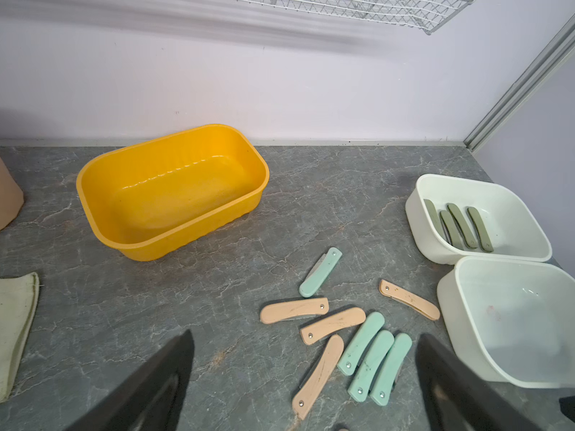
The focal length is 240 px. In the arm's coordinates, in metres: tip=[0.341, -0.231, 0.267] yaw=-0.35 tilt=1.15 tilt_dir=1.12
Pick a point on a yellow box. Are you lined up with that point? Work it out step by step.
Yellow box: at (161, 190)
Spot straight below the gripper: (251, 393)
Gap right in the picture ≈ -0.179 m
Gap up in the picture ≈ 0.261 m
Picture right, in the arm's axes = (cos(yaw), sin(yaw)) = (cos(-0.35), sin(-0.35)) = (0.939, -0.343)
Picture up, in the arm's axes = (-sin(yaw), cos(yaw)) = (0.343, 0.939)
Move = gap right × picture right + gap up × picture up = -0.179 × (0.939, -0.343) + 0.261 × (0.343, 0.939) = (-0.079, 0.306) m
New position = tip + move = (0.341, -0.231) + (-0.079, 0.306) = (0.262, 0.075) m
Length of the move = √((-0.079)² + 0.306²) = 0.316 m
Lined up (within 0.02 m)? 0.316 ≥ 0.02, so no
